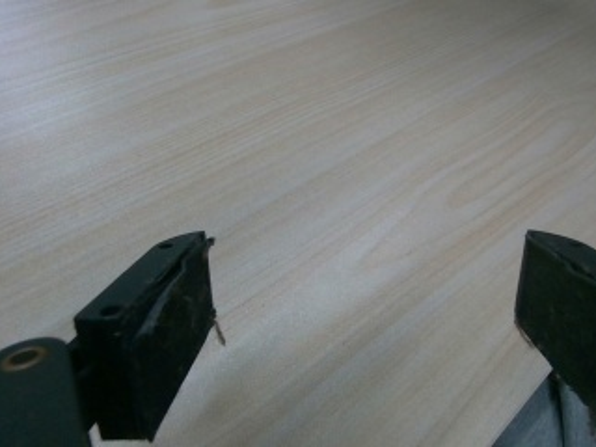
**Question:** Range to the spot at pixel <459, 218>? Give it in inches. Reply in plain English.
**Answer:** From where the picture was taken, the spot at pixel <459, 218> is about 6.4 in away.

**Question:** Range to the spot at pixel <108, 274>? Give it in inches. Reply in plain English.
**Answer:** From where the picture was taken, the spot at pixel <108, 274> is about 5.3 in away.

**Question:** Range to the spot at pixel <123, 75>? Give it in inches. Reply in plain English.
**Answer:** From where the picture was taken, the spot at pixel <123, 75> is about 7.7 in away.

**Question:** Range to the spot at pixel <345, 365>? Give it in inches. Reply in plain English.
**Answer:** From where the picture was taken, the spot at pixel <345, 365> is about 4.9 in away.

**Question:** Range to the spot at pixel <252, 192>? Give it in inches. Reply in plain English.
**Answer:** From where the picture was taken, the spot at pixel <252, 192> is about 6.3 in away.

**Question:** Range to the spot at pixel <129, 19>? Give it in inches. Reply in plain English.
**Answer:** From where the picture was taken, the spot at pixel <129, 19> is about 8.8 in away.

